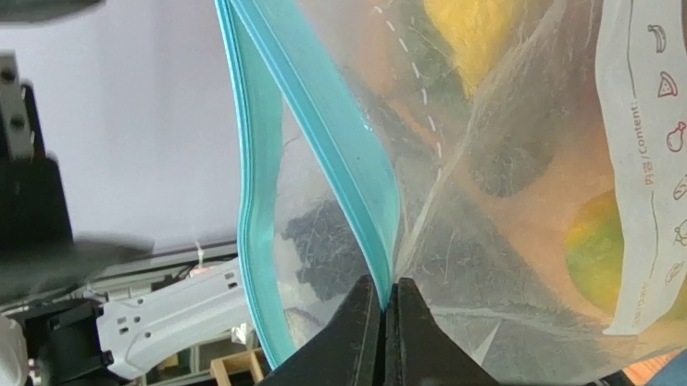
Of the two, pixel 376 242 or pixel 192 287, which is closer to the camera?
pixel 376 242

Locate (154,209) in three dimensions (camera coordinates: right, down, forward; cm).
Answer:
(-26.9, 2.5, 87.1)

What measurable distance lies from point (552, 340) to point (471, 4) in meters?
0.125

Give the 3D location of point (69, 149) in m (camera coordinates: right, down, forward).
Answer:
(-0.342, -0.054, 0.773)

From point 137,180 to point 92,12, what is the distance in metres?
0.236

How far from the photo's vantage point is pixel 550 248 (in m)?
0.212

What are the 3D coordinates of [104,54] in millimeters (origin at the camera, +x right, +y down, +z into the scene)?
(-276, -160, 715)

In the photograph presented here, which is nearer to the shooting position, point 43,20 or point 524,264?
point 524,264

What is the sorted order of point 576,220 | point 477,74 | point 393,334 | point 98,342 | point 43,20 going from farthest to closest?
point 98,342 > point 43,20 > point 576,220 > point 477,74 > point 393,334

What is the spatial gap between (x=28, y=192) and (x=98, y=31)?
0.489 m

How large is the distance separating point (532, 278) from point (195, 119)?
0.662 metres

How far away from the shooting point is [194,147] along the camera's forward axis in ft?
2.722

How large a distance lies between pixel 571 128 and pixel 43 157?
0.224 m

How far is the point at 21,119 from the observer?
27.5cm

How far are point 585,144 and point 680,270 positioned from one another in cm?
7.3

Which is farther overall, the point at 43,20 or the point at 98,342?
the point at 98,342

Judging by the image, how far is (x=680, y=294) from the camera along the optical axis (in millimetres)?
237

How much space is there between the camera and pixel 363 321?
10.7 centimetres

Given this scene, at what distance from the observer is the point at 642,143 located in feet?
0.675

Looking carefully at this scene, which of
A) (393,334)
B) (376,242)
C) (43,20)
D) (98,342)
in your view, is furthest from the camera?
(98,342)

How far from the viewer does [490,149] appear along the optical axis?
0.195 meters

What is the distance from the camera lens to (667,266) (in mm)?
225

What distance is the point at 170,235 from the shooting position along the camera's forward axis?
2.978ft
